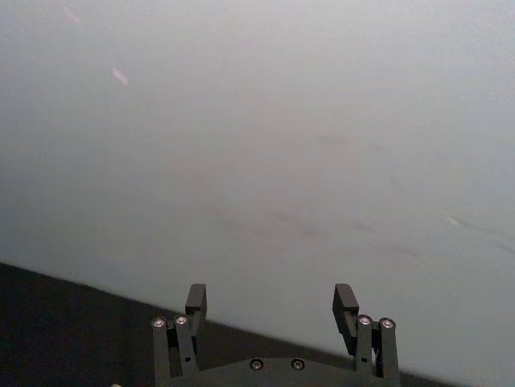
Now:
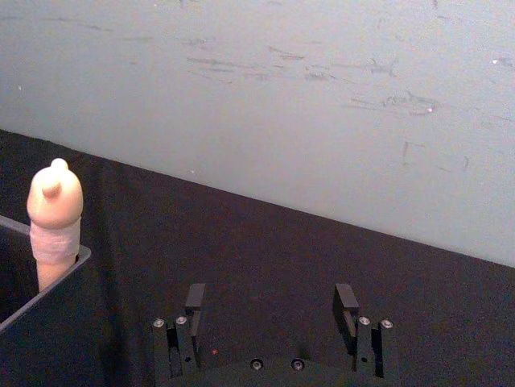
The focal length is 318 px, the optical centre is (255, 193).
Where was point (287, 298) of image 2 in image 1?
out of view
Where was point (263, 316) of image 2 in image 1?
out of view
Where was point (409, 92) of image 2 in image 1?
[389, 244]
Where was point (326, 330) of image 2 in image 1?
out of view
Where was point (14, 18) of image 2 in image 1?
[73, 193]
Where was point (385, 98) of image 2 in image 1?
[370, 249]
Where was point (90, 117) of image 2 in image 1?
[124, 265]
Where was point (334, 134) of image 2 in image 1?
[332, 278]
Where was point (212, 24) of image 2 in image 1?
[223, 197]
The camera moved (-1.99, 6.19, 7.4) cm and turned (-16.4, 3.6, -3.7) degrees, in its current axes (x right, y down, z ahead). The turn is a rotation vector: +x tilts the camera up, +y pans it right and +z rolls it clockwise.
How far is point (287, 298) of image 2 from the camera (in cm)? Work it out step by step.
Match in image 1: out of view, so can't triangulate
Estimated depth: about 28.5 cm
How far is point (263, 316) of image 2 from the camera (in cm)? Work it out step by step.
Match in image 1: out of view, so can't triangulate
Estimated depth: about 26.7 cm
